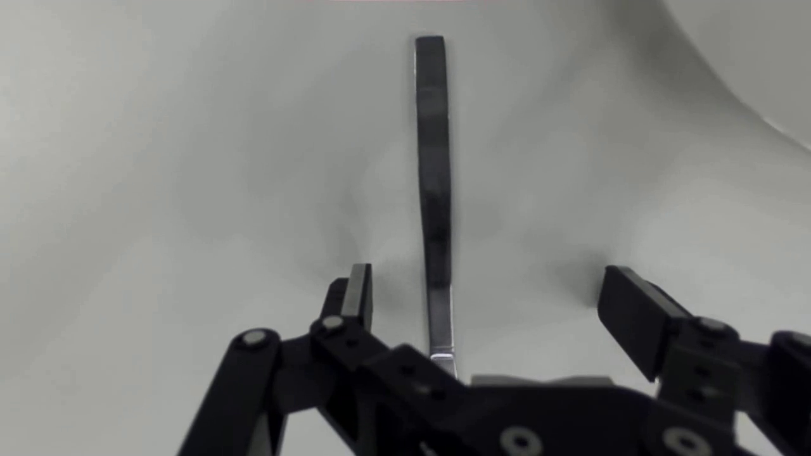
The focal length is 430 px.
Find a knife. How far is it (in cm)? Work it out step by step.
Pixel: (434, 158)
Endpoints: (420, 206), (451, 205)
Apparent size = sqrt((451 - 420)^2 + (206 - 205)^2) = 31 px
Actual size: about 1.1 cm
Depth = focal length * actual size / apparent size = 430 * 1.1 / 31 = 15.3 cm
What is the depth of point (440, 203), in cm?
15.4
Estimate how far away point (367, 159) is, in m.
0.152
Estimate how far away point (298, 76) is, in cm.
14.7
